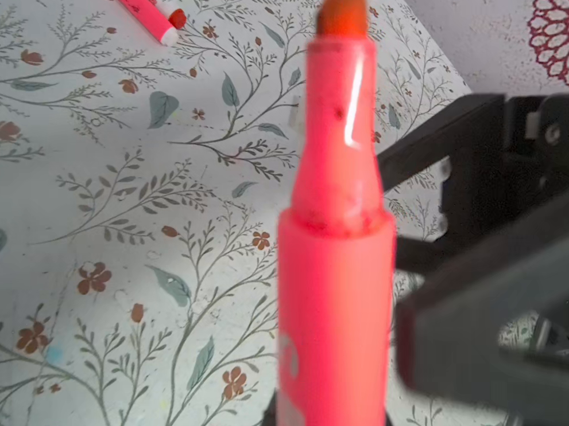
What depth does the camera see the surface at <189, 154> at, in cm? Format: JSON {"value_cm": 28.5}
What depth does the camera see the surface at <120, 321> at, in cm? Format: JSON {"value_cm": 22.6}
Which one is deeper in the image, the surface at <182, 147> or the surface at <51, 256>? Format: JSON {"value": "surface at <182, 147>"}
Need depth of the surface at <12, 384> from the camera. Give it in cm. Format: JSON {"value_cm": 19.7}
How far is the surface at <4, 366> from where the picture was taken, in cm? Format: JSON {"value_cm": 19.8}
